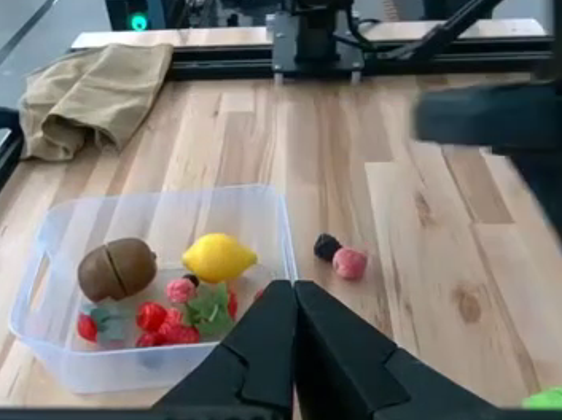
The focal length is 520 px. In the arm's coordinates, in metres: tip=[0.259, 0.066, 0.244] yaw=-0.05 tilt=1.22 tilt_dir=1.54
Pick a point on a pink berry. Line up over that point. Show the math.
Pink berry: at (346, 263)
Where the gripper would land: below the image
Error right in the image ≈ 0.054 m
Error up in the image ≈ 0.251 m
Image right, in the arm's axes = (cos(yaw), sin(yaw)) = (cos(-0.05), sin(-0.05)) = (0.999, -0.050)
Image up, in the arm's axes = (-sin(yaw), cos(yaw)) = (0.050, 0.999)
Move = error right × image right + error up × image up = 0.054 × (0.999, -0.050) + 0.251 × (0.050, 0.999) = (0.066, 0.248) m
New position = tip + move = (0.259, 0.066) + (0.066, 0.248) = (0.325, 0.314) m
Length of the move = √(0.066² + 0.248²) = 0.257 m
Lined up already (within 0.02 m)? 0.257 ≥ 0.02, so no
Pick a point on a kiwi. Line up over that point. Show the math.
Kiwi: at (118, 264)
Where the gripper would land: below the image
Error right in the image ≈ -0.138 m
Error up in the image ≈ 0.228 m
Image right, in the arm's axes = (cos(yaw), sin(yaw)) = (cos(-0.05), sin(-0.05)) = (0.999, -0.050)
Image up, in the arm's axes = (-sin(yaw), cos(yaw)) = (0.050, 0.999)
Move = error right × image right + error up × image up = -0.138 × (0.999, -0.050) + 0.228 × (0.050, 0.999) = (-0.126, 0.235) m
New position = tip + move = (0.259, 0.066) + (-0.126, 0.235) = (0.133, 0.301) m
Length of the move = √((-0.126)² + 0.235²) = 0.267 m
Lined up already (within 0.02 m)? 0.267 ≥ 0.02, so no
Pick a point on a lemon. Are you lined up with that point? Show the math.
Lemon: at (220, 260)
Where the gripper would land: below the image
Error right in the image ≈ -0.054 m
Error up in the image ≈ 0.232 m
Image right, in the arm's axes = (cos(yaw), sin(yaw)) = (cos(-0.05), sin(-0.05)) = (0.999, -0.050)
Image up, in the arm's axes = (-sin(yaw), cos(yaw)) = (0.050, 0.999)
Move = error right × image right + error up × image up = -0.054 × (0.999, -0.050) + 0.232 × (0.050, 0.999) = (-0.042, 0.234) m
New position = tip + move = (0.259, 0.066) + (-0.042, 0.234) = (0.217, 0.300) m
Length of the move = √((-0.042)² + 0.234²) = 0.238 m
Lined up (within 0.02 m)? 0.238 ≥ 0.02, so no
